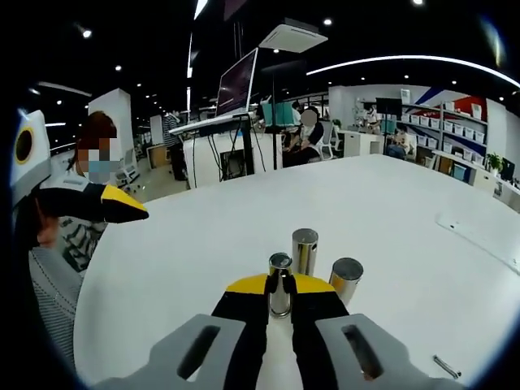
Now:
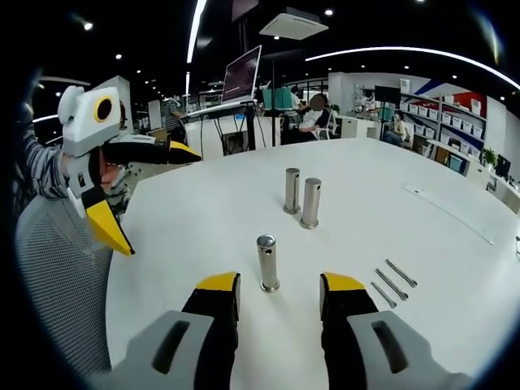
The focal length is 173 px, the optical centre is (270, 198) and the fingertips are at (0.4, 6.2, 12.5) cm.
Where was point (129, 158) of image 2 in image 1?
[61, 210]
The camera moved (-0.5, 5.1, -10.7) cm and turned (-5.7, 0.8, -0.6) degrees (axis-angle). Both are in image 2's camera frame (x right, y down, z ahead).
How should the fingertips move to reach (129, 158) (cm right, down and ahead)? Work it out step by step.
Same point in image 1: (61, 210)
Lens distortion: too large to triangulate
Depth ≈ 15.8 cm
Right of the camera ≈ -17.8 cm
Down from the camera ≈ -5.1 cm
Offset = (right, down, depth) − fingertips = (-17.8, -5.1, 15.8) − (0.4, 6.2, 12.5) = (-18.2, -11.3, 3.3) cm
Would closing now pinch that exact spot? no
